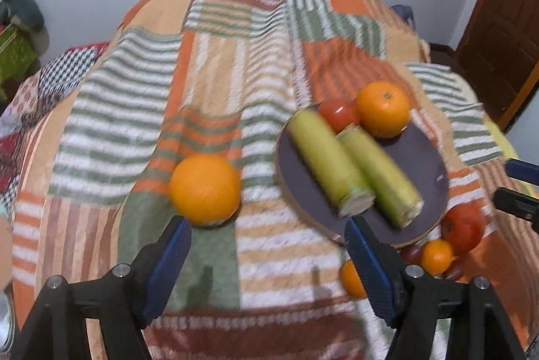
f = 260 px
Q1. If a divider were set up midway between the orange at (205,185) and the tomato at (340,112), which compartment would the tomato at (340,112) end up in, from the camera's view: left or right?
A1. Right.

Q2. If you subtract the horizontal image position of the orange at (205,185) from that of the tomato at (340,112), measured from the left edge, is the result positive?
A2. Yes.

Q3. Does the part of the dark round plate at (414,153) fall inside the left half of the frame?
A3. No.

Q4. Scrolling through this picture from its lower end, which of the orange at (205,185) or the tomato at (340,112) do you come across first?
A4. The orange.

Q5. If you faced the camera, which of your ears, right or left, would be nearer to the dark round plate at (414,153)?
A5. Left.

